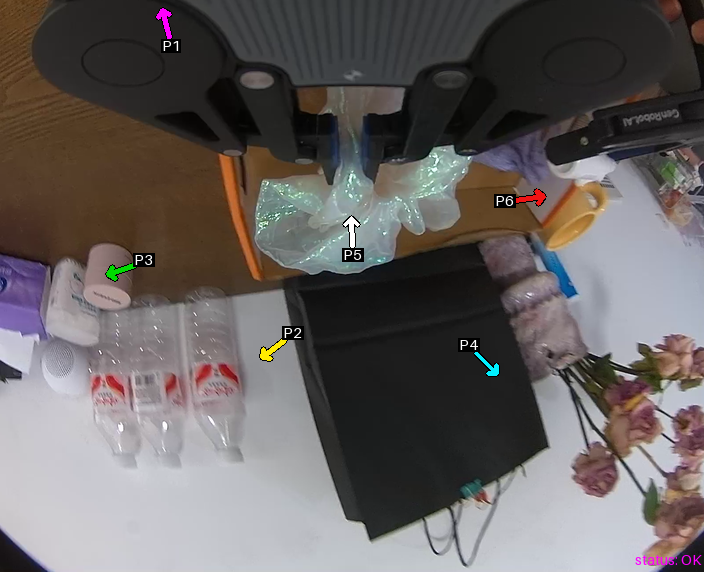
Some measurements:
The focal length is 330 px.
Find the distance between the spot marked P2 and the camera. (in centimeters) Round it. 43
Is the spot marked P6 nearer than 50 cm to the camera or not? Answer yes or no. Yes
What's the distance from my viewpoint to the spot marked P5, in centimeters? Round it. 14
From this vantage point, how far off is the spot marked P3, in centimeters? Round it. 26
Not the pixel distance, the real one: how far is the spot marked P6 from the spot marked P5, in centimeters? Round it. 30
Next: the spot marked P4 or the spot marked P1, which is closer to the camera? spot marked P1
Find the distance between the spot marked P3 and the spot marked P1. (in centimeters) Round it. 32
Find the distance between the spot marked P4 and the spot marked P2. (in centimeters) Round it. 30
